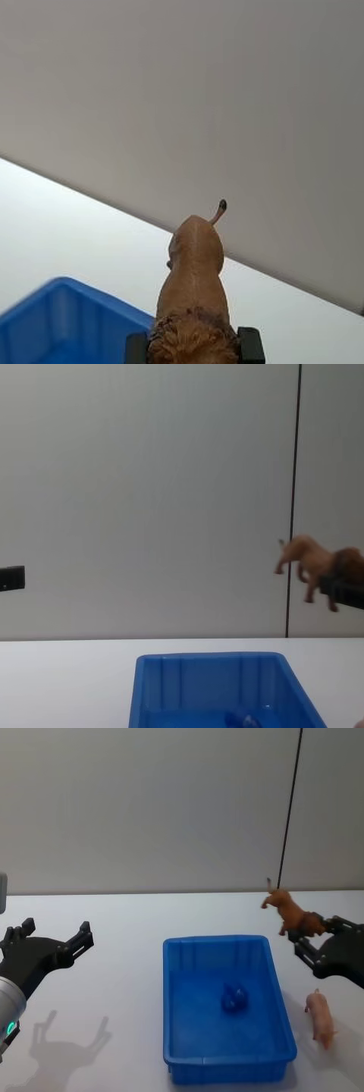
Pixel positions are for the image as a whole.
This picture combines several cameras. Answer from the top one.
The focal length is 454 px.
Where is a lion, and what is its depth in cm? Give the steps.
Location: (198, 298)
Edge pixels: (156, 308), (227, 308)
Apparent span = 227 - 156 = 71 px
Real span ≈ 2.6 cm
Distance = focal length * real span / apparent span = 454 * 2.6 / 71 = 16.6 cm
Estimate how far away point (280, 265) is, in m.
0.552
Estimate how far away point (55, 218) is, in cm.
60.7
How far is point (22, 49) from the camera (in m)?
0.627
